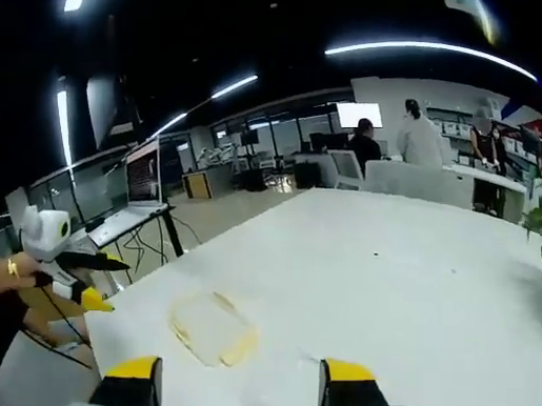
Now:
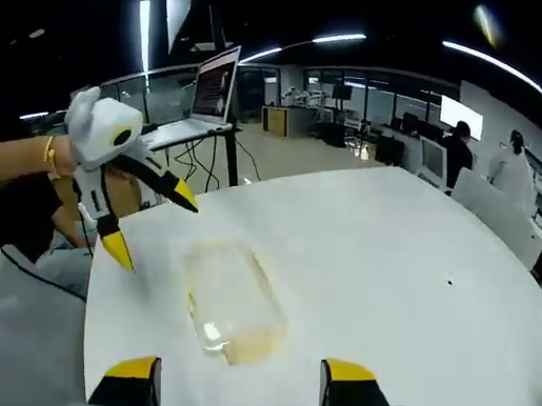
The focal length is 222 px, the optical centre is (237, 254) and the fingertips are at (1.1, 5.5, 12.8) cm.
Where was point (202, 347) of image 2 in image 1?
[202, 363]
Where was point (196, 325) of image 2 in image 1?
[193, 351]
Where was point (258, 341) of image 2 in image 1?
[239, 345]
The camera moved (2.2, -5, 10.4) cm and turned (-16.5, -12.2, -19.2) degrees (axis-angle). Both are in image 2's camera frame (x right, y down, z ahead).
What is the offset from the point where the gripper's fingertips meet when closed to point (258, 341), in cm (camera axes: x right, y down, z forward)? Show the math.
Match in image 1: (239, 345)
Lens distortion: small
Corrected for the turn = (239, 345) rotated by (16.5, 12.2, 19.2) degrees = (266, 282)
Shift in y = 282 - 341 = -59 px
Pixels from centre = 282 - 254 = 28 px
Depth = (focal length * move down - pixels from centre * move ahead) / shift = (222 * (-5) - 28 * 10.4) / (-59) = (-1110 - 291.2) / (-59) = -1401.2 / (-59) = 23.7 cm
Right of the camera ≈ 2.3 cm
Down from the camera ≈ 9.9 cm
Offset = (right, down, depth) - fingertips = (2.3, 9.9, 23.7) - (1.1, 5.5, 12.8) = (1.2, 4.4, 10.9) cm
Between the fingers? no
